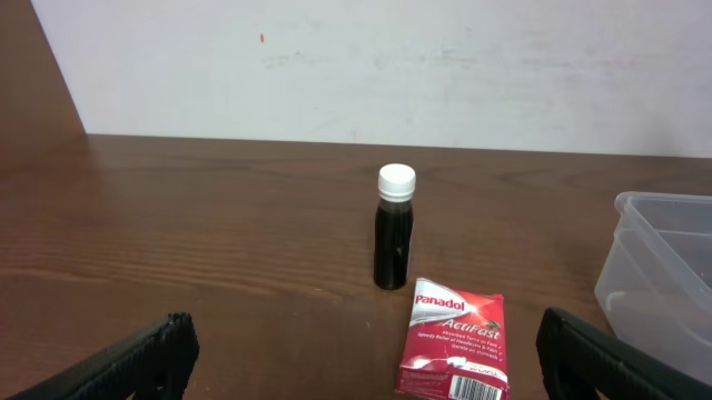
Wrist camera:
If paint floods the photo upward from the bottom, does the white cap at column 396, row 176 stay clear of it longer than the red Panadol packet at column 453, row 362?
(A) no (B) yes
(B)
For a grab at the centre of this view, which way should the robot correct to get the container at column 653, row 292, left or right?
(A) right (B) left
(A)
